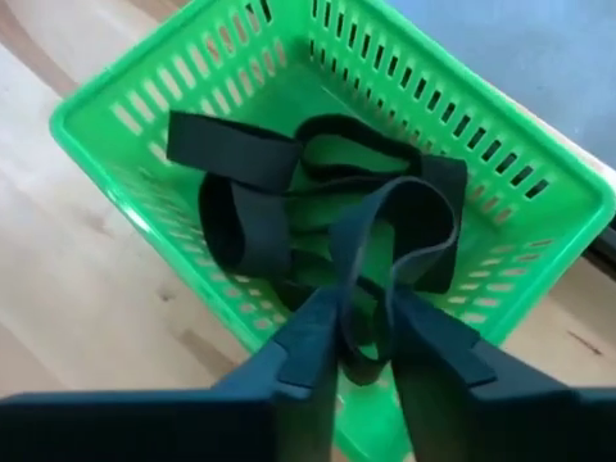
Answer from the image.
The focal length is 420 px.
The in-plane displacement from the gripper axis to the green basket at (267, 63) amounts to 3.8 cm left and 6.1 cm up.
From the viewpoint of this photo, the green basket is 18.4 cm away.
